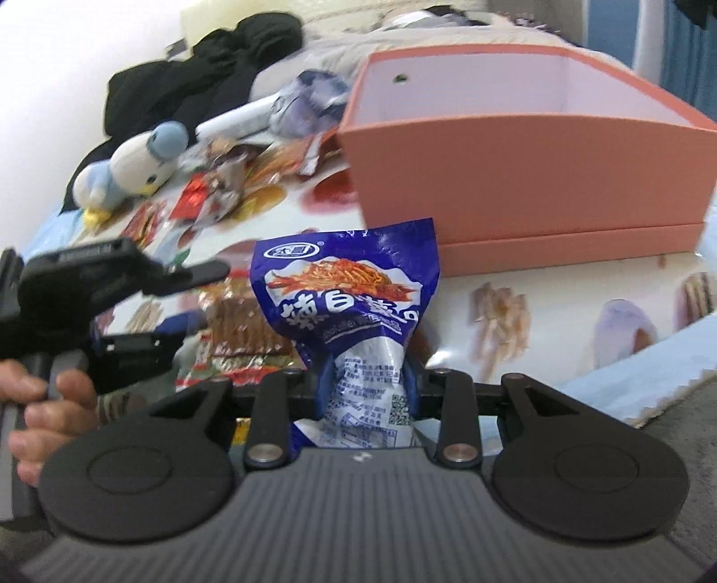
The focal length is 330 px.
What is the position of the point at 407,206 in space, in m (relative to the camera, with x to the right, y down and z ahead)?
(0.026, -0.043, 0.195)

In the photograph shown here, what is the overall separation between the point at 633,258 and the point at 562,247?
0.258 ft

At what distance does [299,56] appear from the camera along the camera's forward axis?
25.56 inches

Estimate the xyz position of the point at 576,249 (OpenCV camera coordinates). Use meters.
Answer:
(0.154, -0.021, 0.204)

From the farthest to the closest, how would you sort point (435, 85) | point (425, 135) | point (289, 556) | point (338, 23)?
point (338, 23), point (435, 85), point (425, 135), point (289, 556)

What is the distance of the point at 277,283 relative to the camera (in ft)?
0.485

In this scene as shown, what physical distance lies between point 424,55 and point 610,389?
451 mm

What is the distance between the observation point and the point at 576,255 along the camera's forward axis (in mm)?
208

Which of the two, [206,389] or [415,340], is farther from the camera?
[415,340]

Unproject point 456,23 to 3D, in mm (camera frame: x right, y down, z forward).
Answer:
(349, -965, 949)

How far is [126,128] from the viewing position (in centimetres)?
58.3

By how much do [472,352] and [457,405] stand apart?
4.92 inches

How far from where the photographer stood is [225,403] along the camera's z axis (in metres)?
0.078

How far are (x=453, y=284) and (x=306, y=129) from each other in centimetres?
33.1

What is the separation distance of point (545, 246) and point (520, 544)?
210 mm

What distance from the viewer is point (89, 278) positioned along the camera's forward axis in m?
0.138

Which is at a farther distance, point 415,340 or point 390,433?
point 415,340

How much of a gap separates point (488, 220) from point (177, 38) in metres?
2.321

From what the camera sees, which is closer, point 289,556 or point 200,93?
point 289,556

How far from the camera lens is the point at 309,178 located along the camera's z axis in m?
0.394

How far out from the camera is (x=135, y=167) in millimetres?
429

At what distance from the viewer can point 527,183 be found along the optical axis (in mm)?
173

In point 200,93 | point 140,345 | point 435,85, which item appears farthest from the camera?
point 200,93
